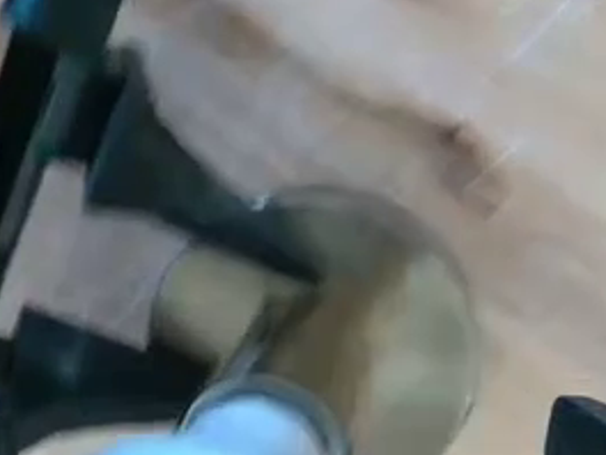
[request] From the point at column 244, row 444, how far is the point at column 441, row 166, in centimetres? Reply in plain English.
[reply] A straight line from the point at column 244, row 444 to the point at column 441, row 166 would be 12.5 cm long.
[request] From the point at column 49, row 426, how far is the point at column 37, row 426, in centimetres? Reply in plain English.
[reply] A straight line from the point at column 49, row 426 to the point at column 37, row 426 would be 0.3 cm long.
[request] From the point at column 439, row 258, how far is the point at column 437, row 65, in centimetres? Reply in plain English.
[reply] A straight line from the point at column 439, row 258 to the point at column 437, row 65 would be 5.5 cm long.
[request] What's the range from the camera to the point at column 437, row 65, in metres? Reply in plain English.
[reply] The estimated depth of the point at column 437, row 65 from the camera is 0.222 m.
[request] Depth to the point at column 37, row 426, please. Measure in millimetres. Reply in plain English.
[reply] The point at column 37, row 426 appears at a camera distance of 188 mm.
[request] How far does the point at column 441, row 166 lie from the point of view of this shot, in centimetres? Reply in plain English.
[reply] Seen from the camera, the point at column 441, row 166 lies at a depth of 22.7 cm.
